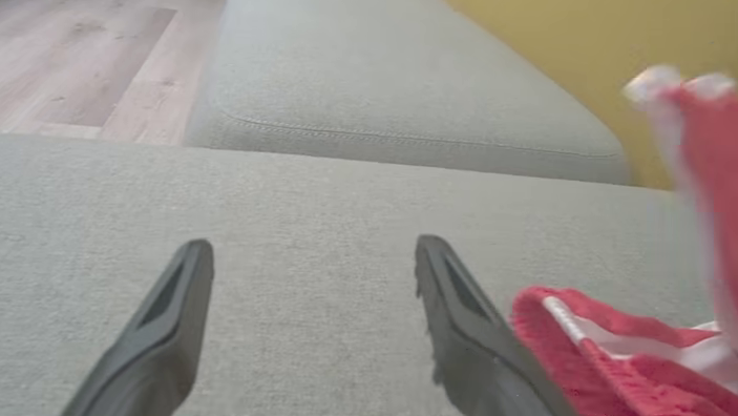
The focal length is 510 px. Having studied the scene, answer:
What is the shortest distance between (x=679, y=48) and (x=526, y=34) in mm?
393

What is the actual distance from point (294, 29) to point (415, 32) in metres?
0.212

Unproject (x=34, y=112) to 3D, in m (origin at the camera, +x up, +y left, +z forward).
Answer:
(0.231, 0.809, 1.154)

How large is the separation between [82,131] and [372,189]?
3.312 ft

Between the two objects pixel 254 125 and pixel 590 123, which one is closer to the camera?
pixel 254 125

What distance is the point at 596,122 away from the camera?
2.378ft

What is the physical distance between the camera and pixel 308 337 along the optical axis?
0.797 ft

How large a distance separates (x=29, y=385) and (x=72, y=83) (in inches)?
54.37

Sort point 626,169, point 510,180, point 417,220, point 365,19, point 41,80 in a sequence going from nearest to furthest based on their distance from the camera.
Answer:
point 417,220, point 510,180, point 626,169, point 365,19, point 41,80

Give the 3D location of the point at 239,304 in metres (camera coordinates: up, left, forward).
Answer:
(-0.048, 0.065, 0.252)

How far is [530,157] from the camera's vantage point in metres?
0.626

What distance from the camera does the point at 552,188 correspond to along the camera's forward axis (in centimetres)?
44.5

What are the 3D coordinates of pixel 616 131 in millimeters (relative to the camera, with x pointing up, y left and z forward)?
(108, -349, 767)

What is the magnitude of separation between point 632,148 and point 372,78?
374 mm

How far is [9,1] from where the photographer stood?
6.127ft

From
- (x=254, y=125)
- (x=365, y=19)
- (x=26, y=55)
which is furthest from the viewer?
(x=26, y=55)

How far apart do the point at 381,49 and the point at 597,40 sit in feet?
1.142

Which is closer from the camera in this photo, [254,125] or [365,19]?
[254,125]

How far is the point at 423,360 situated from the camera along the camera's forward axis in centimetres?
24.4

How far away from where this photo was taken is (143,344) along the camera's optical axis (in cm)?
7.2

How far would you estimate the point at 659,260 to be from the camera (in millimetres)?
361

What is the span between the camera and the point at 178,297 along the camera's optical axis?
0.081 metres

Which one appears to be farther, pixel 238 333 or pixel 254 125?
pixel 254 125
